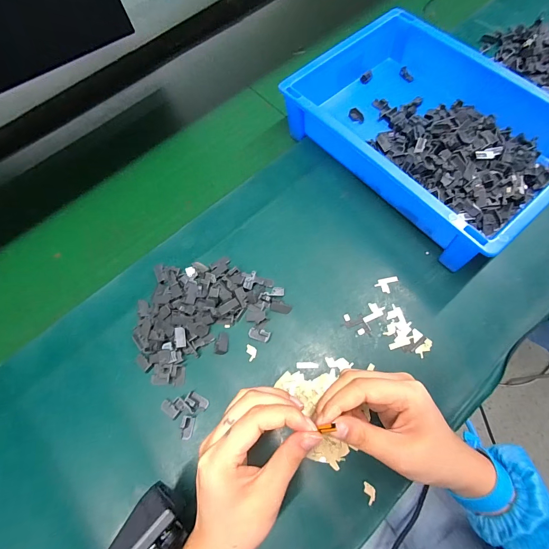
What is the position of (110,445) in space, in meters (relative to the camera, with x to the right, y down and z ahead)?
(-0.157, 0.166, 0.316)

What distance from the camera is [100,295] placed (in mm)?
368

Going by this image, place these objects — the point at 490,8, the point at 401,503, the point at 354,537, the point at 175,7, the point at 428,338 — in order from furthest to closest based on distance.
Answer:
the point at 175,7 → the point at 490,8 → the point at 401,503 → the point at 428,338 → the point at 354,537

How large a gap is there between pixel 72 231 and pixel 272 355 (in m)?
0.298

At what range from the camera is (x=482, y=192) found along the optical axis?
33.5 cm

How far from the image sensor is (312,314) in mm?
339

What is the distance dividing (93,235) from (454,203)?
425 mm

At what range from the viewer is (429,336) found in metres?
0.320

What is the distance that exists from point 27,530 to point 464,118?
2.074 feet

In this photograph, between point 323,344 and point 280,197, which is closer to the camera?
point 323,344

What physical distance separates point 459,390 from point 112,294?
1.237ft

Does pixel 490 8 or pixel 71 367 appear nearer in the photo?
pixel 71 367

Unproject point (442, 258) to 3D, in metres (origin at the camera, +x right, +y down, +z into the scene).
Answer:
(0.187, -0.017, 0.337)

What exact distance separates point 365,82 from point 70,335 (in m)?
0.493

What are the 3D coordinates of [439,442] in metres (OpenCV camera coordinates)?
(0.127, 0.129, 0.231)

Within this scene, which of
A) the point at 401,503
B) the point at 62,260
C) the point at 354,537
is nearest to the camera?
the point at 354,537

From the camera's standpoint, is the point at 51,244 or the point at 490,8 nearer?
the point at 51,244

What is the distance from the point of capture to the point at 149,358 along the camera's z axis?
0.330 m

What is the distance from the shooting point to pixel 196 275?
0.359m

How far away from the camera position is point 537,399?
0.887 metres

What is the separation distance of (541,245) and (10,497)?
1.983 feet

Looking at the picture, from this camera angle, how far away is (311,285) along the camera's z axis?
35.0 centimetres

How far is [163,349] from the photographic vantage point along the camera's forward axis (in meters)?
0.331
